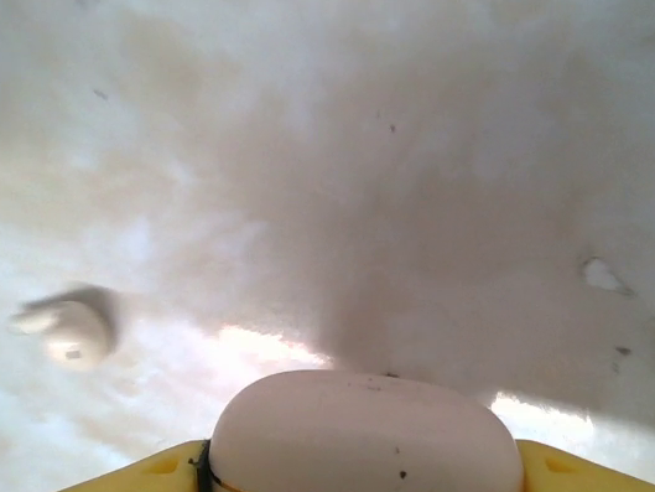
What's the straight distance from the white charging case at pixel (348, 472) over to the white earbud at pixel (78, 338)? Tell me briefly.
Roughly 9.4 cm.
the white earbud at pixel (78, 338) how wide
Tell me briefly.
Maybe 1.6 cm.
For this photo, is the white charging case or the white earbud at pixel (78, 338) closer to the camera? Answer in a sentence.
The white charging case is closer to the camera.
